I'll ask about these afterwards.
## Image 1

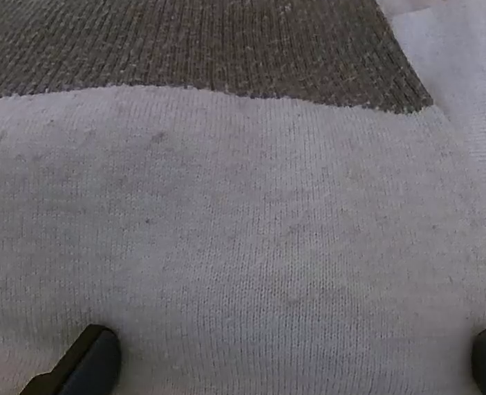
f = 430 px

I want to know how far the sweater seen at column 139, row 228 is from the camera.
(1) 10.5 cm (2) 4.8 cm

(1)

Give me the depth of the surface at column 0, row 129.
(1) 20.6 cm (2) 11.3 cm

(2)

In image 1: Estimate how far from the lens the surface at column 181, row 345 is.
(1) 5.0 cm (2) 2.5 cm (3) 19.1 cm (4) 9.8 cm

(4)

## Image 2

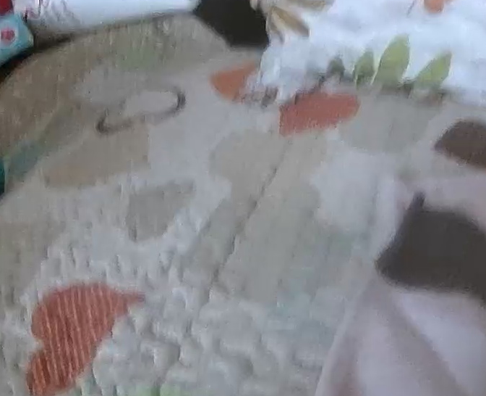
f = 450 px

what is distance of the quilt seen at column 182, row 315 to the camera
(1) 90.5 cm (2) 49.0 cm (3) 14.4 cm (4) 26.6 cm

(4)

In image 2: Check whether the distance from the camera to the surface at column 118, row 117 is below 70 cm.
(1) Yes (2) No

(1)

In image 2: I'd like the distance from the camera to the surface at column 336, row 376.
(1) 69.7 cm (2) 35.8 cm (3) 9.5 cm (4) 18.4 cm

(4)

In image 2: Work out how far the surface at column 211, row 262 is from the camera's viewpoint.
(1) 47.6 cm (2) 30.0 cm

(2)

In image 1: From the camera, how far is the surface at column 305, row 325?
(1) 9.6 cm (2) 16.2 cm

(1)

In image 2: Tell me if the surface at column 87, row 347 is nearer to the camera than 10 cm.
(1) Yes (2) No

(2)

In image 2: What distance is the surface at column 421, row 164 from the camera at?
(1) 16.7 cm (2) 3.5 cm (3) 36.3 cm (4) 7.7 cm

(3)

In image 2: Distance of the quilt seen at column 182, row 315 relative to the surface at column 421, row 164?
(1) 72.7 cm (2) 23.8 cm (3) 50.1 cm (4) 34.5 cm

(2)

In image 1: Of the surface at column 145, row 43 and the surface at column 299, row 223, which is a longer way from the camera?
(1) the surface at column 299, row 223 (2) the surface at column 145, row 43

(2)

